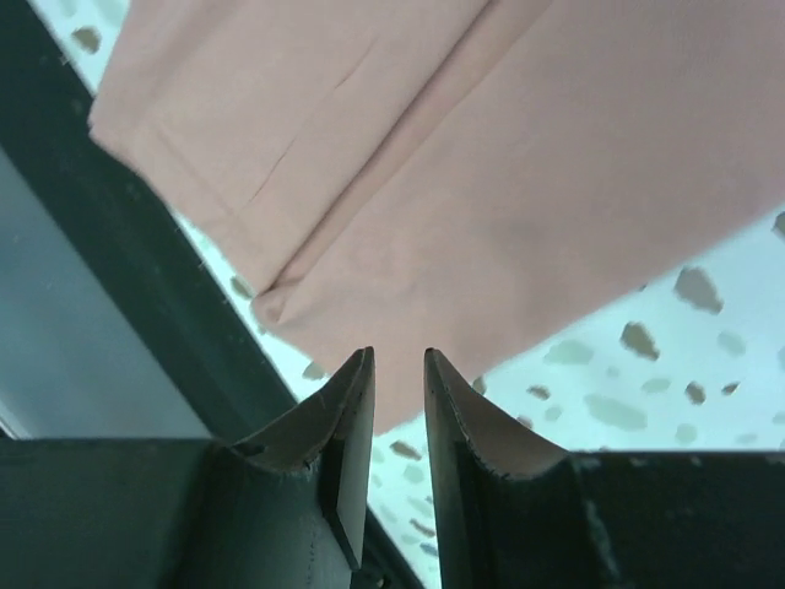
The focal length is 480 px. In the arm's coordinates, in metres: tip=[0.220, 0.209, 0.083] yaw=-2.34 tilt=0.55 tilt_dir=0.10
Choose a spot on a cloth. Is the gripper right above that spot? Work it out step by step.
Cloth: pixel (450, 177)
Going straight down, the gripper lands at: (474, 260)
Error right in the picture ≈ -0.013 m
Error up in the picture ≈ 0.035 m
Picture right, in the arm's axes = (cos(yaw), sin(yaw)) = (cos(-2.34), sin(-2.34)) = (-0.696, -0.718)
Picture up, in the arm's axes = (-sin(yaw), cos(yaw)) = (0.718, -0.696)
Move = error right · picture right + error up · picture up = -0.013 · (-0.696, -0.718) + 0.035 · (0.718, -0.696) = (0.034, -0.015) m
New position = tip + move = (0.220, 0.209) + (0.034, -0.015) = (0.254, 0.194) m
Distance to move = √(0.034² + (-0.015)²) = 0.037 m
Lined up (within 0.02 m)? 0.037 ≥ 0.02, so no
